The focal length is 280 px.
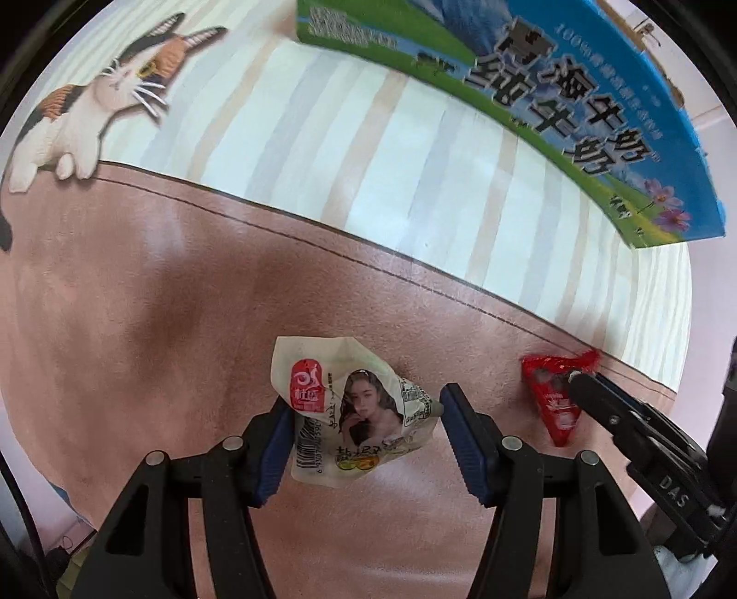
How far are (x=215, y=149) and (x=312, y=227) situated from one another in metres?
0.07

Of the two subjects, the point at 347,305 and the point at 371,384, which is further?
the point at 347,305

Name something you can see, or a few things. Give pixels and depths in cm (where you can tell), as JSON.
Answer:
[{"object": "mat", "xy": [138, 346], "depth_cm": 12.2}, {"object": "cartoon cat", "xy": [92, 111]}, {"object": "crumpled white packet", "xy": [355, 415], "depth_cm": 9.2}]

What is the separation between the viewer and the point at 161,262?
0.12m

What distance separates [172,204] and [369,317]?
12.2 centimetres

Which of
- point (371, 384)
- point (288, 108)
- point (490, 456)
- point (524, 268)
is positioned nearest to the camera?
point (490, 456)

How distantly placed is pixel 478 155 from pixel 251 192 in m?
0.13

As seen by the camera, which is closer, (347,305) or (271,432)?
(271,432)

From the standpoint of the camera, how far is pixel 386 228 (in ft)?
0.44

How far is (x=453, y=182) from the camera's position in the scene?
0.14 metres

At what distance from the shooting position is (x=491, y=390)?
0.16m

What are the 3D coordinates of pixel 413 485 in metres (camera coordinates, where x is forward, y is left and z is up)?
(0.152, -0.027, -0.108)

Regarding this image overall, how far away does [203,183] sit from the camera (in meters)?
0.12

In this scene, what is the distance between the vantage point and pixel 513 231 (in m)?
0.14

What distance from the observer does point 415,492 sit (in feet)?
0.50

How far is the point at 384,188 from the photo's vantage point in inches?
5.18

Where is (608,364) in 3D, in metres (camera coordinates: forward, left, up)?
(0.173, -0.203, -0.044)

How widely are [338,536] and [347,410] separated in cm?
13.1
